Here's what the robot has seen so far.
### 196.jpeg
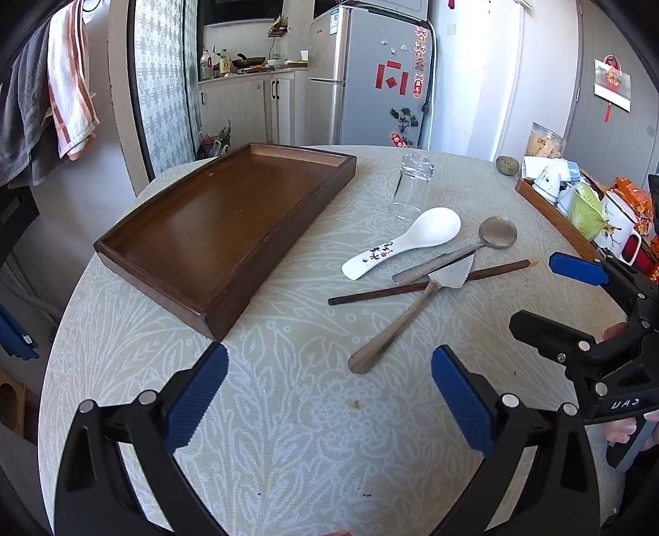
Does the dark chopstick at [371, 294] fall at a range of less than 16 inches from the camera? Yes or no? Yes
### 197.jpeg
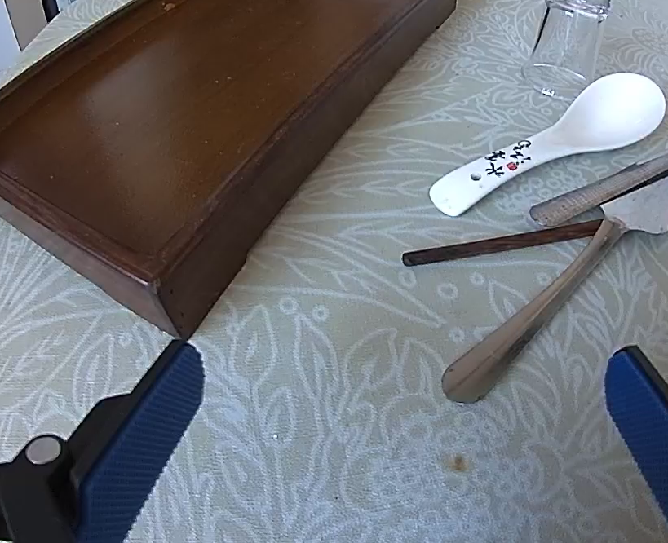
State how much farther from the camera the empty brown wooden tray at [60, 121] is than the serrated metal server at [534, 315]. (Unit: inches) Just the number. 2.6
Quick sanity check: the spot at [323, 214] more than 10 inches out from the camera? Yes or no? No
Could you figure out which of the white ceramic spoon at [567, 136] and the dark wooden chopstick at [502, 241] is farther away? white ceramic spoon
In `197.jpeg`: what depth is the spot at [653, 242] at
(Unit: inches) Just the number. 6.8
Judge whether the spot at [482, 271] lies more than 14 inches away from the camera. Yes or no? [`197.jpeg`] No
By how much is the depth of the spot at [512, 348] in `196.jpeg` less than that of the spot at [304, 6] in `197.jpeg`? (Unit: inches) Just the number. 5.4
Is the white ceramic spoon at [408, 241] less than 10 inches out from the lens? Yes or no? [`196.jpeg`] Yes
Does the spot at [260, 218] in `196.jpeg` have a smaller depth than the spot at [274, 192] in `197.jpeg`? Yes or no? No
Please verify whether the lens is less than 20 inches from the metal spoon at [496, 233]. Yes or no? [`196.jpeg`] Yes
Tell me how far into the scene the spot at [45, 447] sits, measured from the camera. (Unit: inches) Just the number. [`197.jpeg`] 2.8
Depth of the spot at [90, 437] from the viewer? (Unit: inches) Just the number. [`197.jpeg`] 3.0
